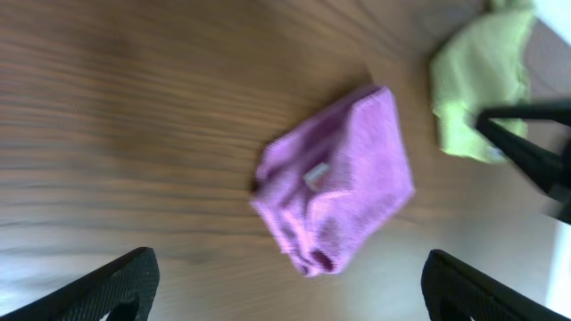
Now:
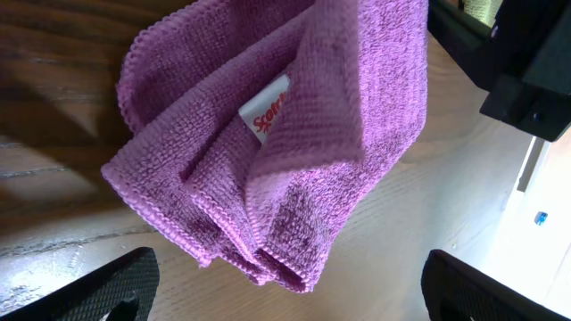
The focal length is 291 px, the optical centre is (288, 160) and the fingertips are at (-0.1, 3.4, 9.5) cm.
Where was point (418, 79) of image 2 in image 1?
[400, 165]
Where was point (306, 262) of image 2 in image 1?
[336, 254]
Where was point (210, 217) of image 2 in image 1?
[291, 224]
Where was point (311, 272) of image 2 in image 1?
[338, 259]
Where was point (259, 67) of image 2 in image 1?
[313, 160]
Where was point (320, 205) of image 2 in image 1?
[343, 229]
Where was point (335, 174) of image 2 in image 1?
[351, 214]
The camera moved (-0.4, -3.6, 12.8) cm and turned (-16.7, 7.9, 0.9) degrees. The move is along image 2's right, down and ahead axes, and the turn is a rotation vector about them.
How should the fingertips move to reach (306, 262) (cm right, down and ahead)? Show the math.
Same point in image 1: (336, 254)
Lens distortion: small
Corrected for the turn = (336, 254) rotated by (16.7, -7.9, -0.9) degrees = (295, 165)
Shift in y = 165 - 262 = -97 px
Pixels from centre = 165 - 160 = 5 px
Depth = (focal length * move down - pixels from centre * move ahead) / shift = (291 * (-3.6) - 5 * 12.8) / (-97) = (-1047.6 - 64) / (-97) = -1111.6 / (-97) = 11.5 cm
Right of the camera = (x - centre x) * depth / focal length = (306 - 288) * 11.5 / 291 = 0.7 cm
Down from the camera = (y - centre y) * depth / focal length = (262 - 160) * 11.5 / 291 = 4.0 cm
Offset = (right, down, depth) - fingertips = (0.7, 4.0, 11.5) - (-0.1, 3.4, 9.5) = (0.8, 0.6, 2.0) cm
Between the fingers? maybe
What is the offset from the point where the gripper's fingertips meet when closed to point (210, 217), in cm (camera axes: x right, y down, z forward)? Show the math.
Same point in image 1: (291, 224)
Lens distortion: small
Corrected for the turn = (291, 224) rotated by (16.7, -7.9, -0.9) degrees = (251, 138)
Shift in y = 138 - 217 = -79 px
Pixels from centre = 138 - 160 = -22 px
Depth = (focal length * move down - pixels from centre * move ahead) / shift = (291 * (-3.6) - (-22) * 12.8) / (-79) = (-1047.6 - (-281.6)) / (-79) = -766 / (-79) = 9.7 cm
Right of the camera = (x - centre x) * depth / focal length = (210 - 288) * 9.7 / 291 = -2.6 cm
Down from the camera = (y - centre y) * depth / focal length = (217 - 160) * 9.7 / 291 = 1.9 cm
Offset = (right, down, depth) - fingertips = (-2.6, 1.9, 9.7) - (-0.1, 3.4, 9.5) = (-2.5, -1.5, 0.2) cm
Between the fingers? maybe
